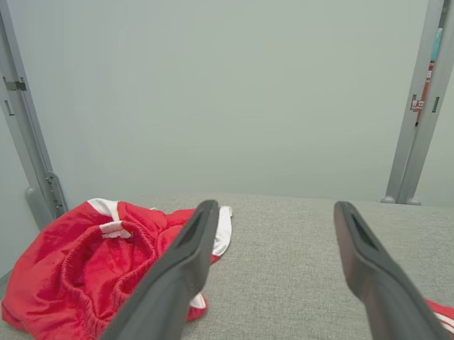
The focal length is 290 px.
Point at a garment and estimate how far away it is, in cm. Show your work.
Pixel: (88, 258)
Edges: (31, 334), (131, 204)
Size in the image = √((131 − 31)² + (334 − 204)²) = 164 px
Actual size ≈ 15.0 cm
Distance from the camera = focal length × actual size / size in the image = 290 × 15.0 / 164 = 26.5 cm
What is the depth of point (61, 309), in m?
0.250
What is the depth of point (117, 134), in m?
0.777
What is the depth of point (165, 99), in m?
0.720
